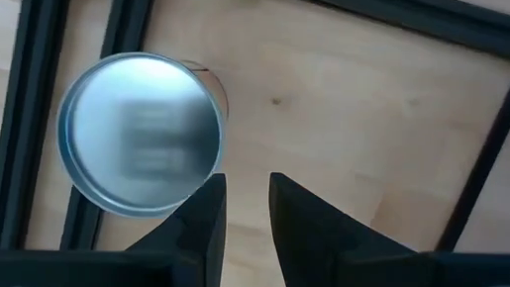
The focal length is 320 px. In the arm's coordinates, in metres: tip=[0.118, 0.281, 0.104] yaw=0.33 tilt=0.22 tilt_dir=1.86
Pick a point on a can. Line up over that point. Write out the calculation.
Can: at (145, 111)
Going straight down, the gripper lands at: (228, 137)
Error right in the image ≈ -0.037 m
Error up in the image ≈ 0.025 m
Image right, in the arm's axes = (cos(yaw), sin(yaw)) = (cos(0.33), sin(0.33)) = (0.946, 0.324)
Image up, in the arm's axes = (-sin(yaw), cos(yaw)) = (-0.324, 0.946)
Move = error right * image right + error up * image up = -0.037 * (0.946, 0.324) + 0.025 * (-0.324, 0.946) = (-0.043, 0.012) m
New position = tip + move = (0.118, 0.281) + (-0.043, 0.012) = (0.075, 0.293) m
Length of the move = sqrt((-0.043)^2 + 0.012^2) = 0.045 m
Lined up before the move (within 0.02 m)? 0.045 >= 0.02, so no
